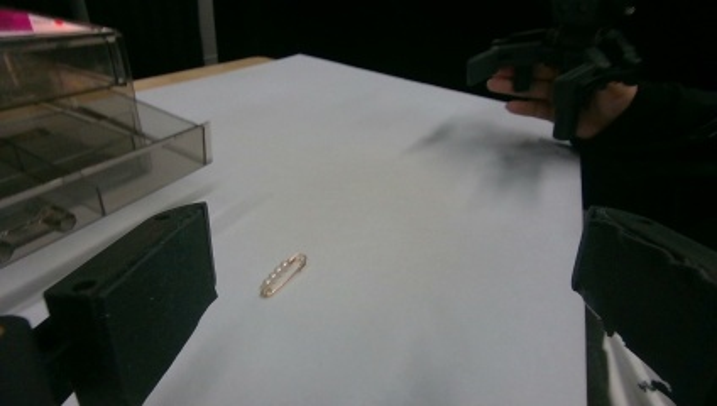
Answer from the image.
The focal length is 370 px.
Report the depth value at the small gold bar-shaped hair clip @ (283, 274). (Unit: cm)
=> 21.8 cm or so.
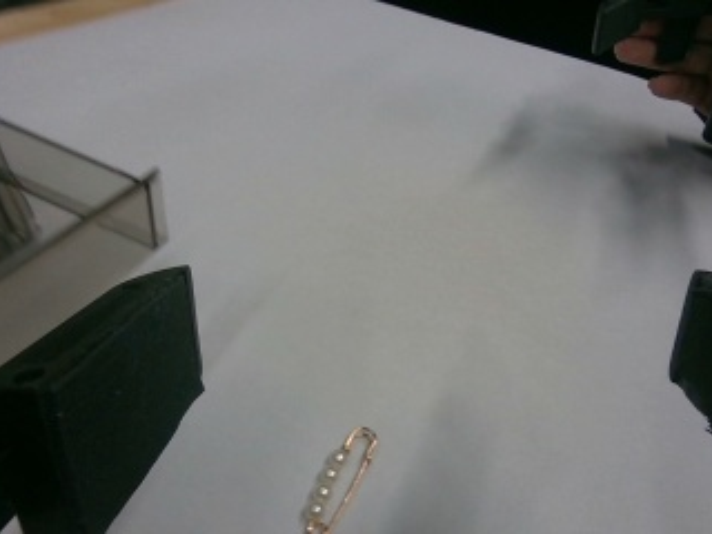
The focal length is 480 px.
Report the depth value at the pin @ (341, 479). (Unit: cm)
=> 15.3 cm or so.
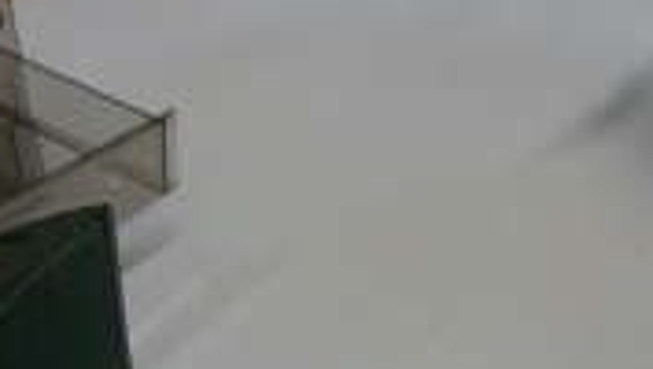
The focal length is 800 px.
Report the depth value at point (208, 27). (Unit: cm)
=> 48.2 cm or so.
